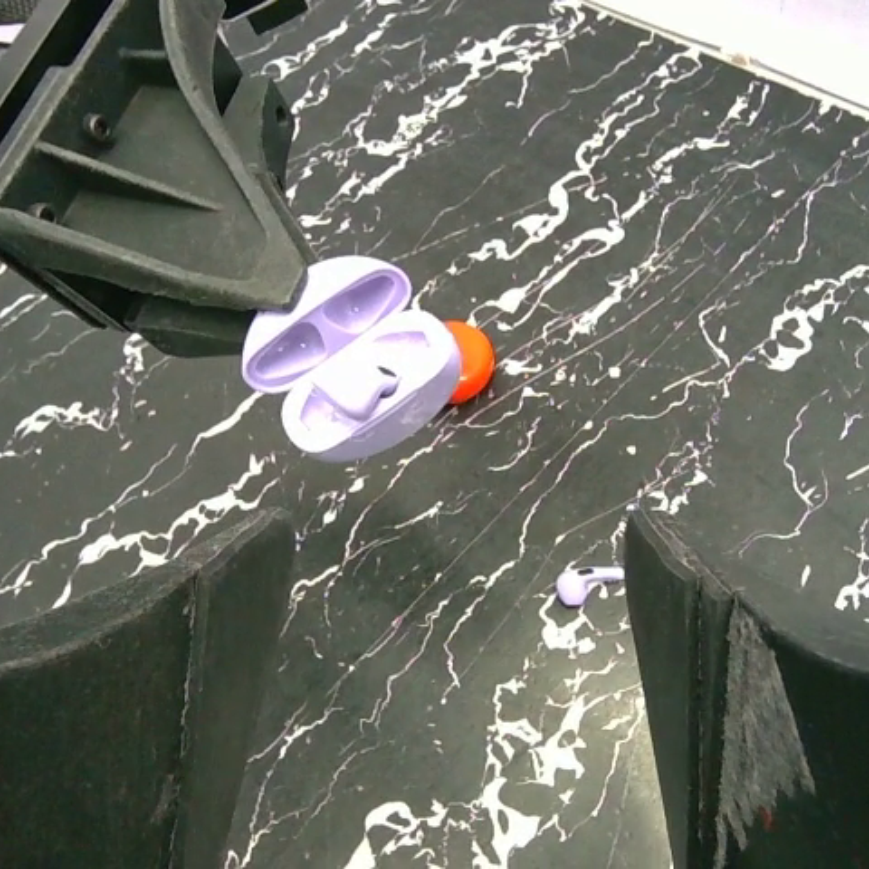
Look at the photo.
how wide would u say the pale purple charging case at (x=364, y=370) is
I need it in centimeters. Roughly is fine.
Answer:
4 centimeters
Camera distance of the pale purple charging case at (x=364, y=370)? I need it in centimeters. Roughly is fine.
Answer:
18 centimeters
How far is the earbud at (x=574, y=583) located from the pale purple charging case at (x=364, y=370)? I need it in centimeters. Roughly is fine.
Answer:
19 centimeters
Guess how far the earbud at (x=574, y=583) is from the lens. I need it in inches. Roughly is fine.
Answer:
13 inches
